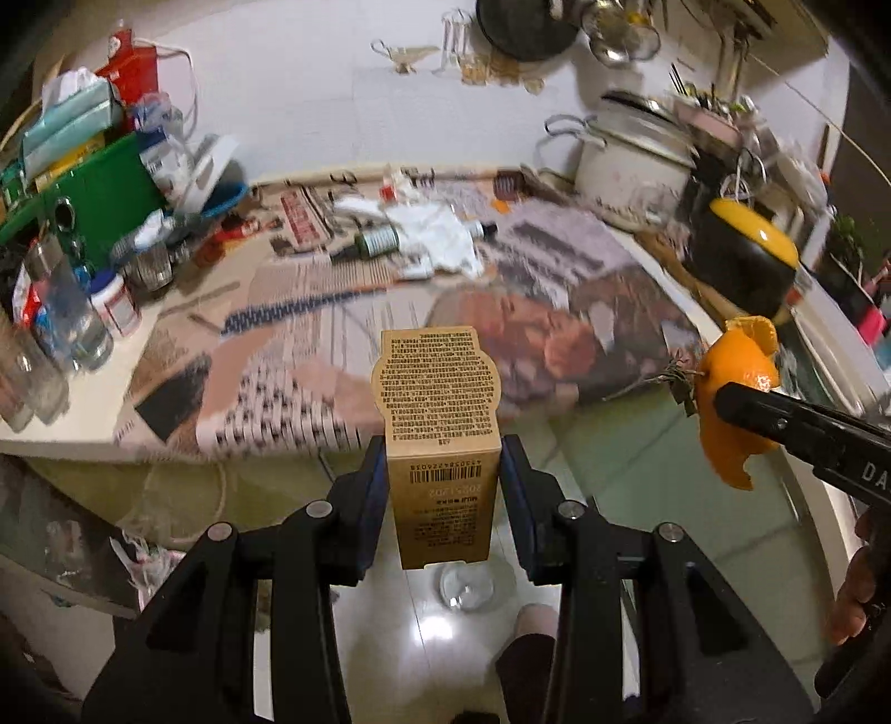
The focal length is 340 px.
Query: If the crumpled white tissue at pixel (440, 234) and the white rice cooker at pixel (635, 162) were accidentally swapped, on which side of the crumpled white tissue at pixel (440, 234) would the white rice cooker at pixel (635, 162) then be, right or left?
(A) left
(B) right
Result: (A) left
Query: If the white rice cooker at pixel (635, 162) were pushed sideways toward the image's nearest edge, would it go left or right?
(A) right
(B) left
Result: (A) right
